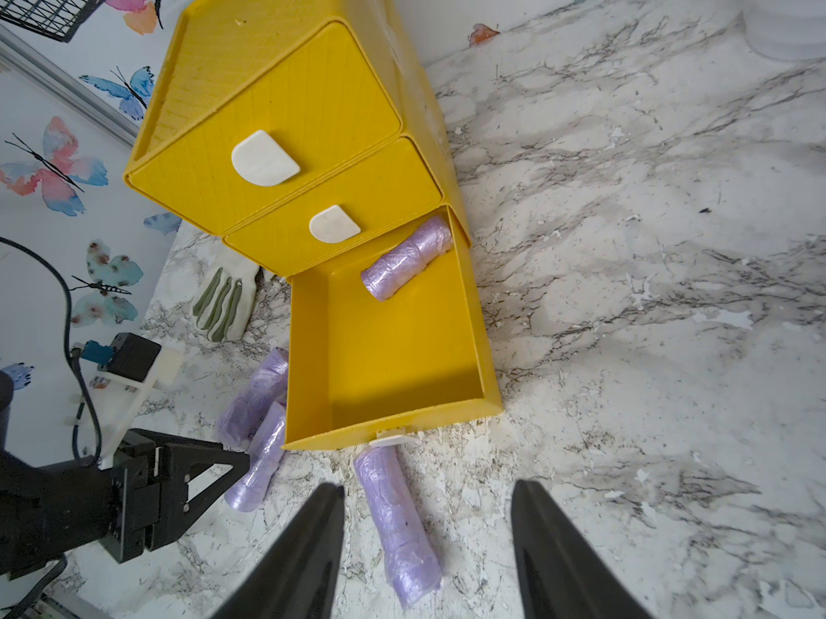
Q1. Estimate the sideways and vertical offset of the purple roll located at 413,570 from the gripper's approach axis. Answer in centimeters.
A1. Left 0.4 centimeters, down 18.0 centimeters.

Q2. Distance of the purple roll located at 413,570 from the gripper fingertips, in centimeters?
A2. 19.7 centimeters.

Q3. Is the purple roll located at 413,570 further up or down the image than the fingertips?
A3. Down.

